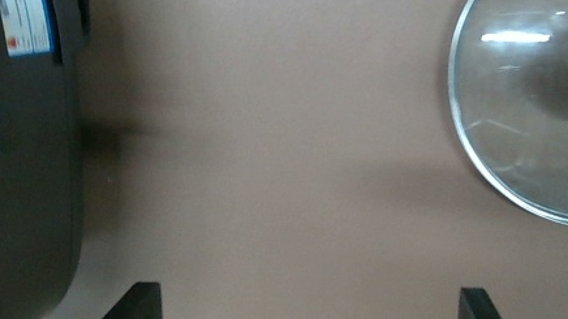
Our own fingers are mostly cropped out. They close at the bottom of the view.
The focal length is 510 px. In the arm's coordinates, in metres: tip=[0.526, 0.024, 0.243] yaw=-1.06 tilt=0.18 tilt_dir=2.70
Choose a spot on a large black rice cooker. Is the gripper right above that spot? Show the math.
Large black rice cooker: pixel (0, 132)
Spot straight below the gripper: (376, 139)
Offset right in the picture ≈ -0.216 m
Offset up in the picture ≈ 0.034 m
Picture right, in the arm's axes = (cos(yaw), sin(yaw)) = (cos(-1.06), sin(-1.06)) = (0.489, -0.872)
Picture up, in the arm's axes = (-sin(yaw), cos(yaw)) = (0.872, 0.489)
Move = offset right · picture right + offset up · picture up = -0.216 · (0.489, -0.872) + 0.034 · (0.872, 0.489) = (-0.076, 0.205) m
Target = tip + move = (0.526, 0.024) + (-0.076, 0.205) = (0.450, 0.229) m
Length of the move = √((-0.076)² + 0.205²) = 0.219 m
Lined up (within 0.02 m)? 0.219 ≥ 0.02, so no
